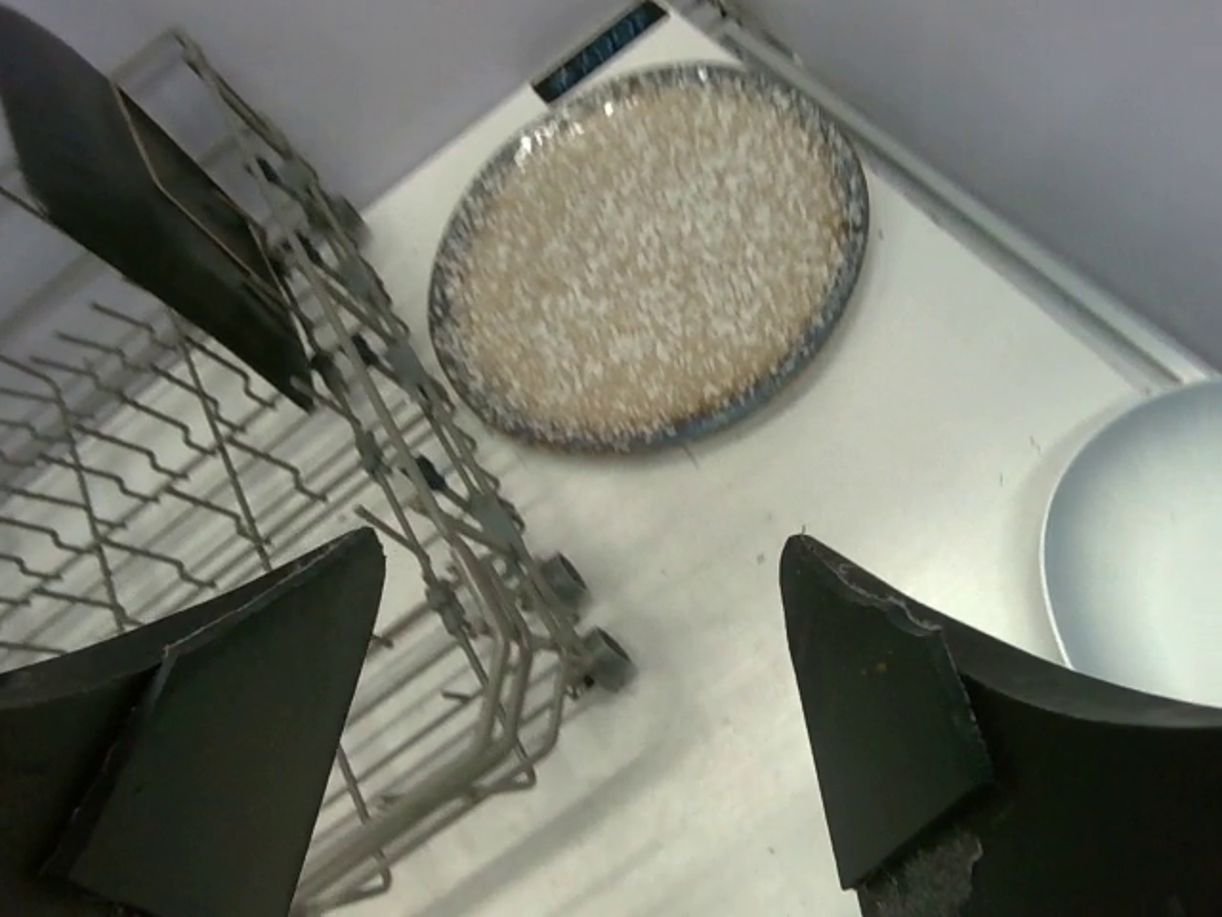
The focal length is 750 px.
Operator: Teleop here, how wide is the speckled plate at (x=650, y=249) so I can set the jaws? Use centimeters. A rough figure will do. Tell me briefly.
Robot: Edge to edge, the speckled plate at (x=650, y=249) spans 27 cm.
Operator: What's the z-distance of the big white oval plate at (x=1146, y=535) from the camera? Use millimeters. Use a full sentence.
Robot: Along the camera's viewing axis, the big white oval plate at (x=1146, y=535) is 321 mm out.
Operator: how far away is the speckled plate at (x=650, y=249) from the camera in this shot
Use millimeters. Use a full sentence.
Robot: The distance from the camera to the speckled plate at (x=650, y=249) is 461 mm.
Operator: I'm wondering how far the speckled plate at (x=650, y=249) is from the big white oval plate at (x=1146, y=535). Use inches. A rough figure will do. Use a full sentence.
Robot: The 3D distance between the big white oval plate at (x=1146, y=535) and the speckled plate at (x=650, y=249) comes to 12 in.
